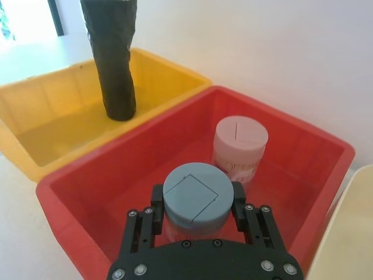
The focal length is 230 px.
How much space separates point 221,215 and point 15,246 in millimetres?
192

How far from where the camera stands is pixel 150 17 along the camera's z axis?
1.412ft

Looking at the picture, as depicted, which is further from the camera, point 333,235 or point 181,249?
point 333,235

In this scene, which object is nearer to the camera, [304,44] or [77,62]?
[304,44]

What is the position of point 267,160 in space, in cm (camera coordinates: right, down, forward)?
(10.0, 2.6, 28.8)

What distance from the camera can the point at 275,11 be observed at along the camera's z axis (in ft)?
0.93

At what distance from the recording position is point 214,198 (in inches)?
6.33

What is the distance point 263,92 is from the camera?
346 mm

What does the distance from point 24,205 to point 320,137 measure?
314mm

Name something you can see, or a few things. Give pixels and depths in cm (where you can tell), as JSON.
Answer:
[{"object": "blue-lidded clear jar", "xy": [196, 200]}, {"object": "red plastic bin", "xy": [88, 193], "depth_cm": 20.8}]

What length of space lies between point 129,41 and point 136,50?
11.0 centimetres

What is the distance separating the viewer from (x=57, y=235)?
0.15 meters

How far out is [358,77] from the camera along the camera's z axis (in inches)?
10.10

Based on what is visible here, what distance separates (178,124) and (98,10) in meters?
0.15

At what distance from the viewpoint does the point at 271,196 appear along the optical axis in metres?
0.25

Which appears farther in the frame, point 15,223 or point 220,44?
point 220,44

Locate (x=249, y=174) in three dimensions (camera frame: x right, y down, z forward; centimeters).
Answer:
(5.9, 3.3, 21.9)

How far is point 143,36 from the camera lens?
1.538 feet
